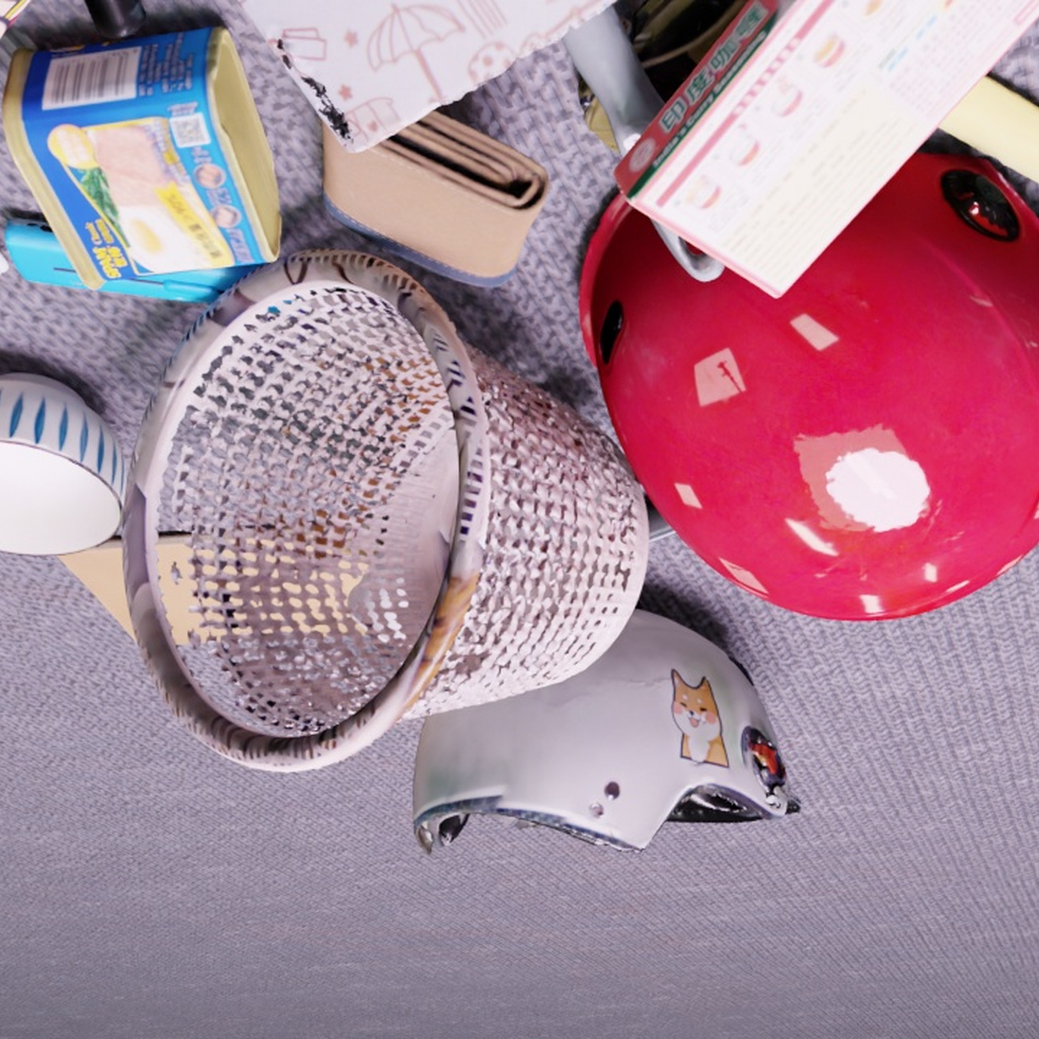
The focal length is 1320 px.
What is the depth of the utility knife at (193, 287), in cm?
62.7
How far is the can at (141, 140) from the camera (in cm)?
53.8
